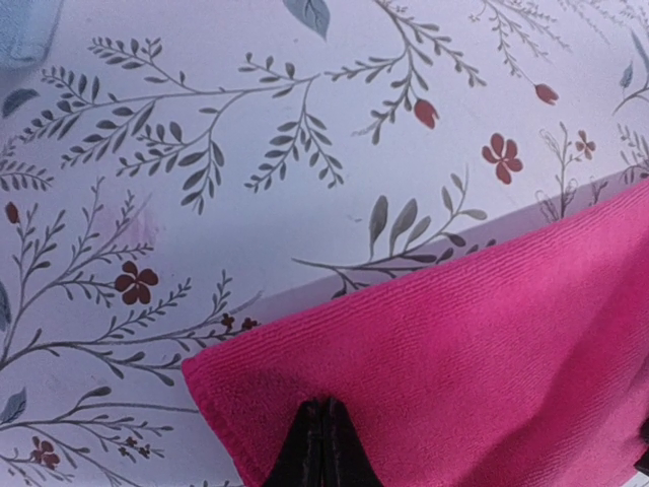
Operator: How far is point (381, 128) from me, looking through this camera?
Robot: Looks like 10 cm.
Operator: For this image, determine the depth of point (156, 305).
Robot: I'd say 10 cm.
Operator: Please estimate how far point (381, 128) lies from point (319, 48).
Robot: 4 cm
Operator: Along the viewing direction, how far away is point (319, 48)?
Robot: Around 10 cm.
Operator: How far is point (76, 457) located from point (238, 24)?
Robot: Straight line: 17 cm.
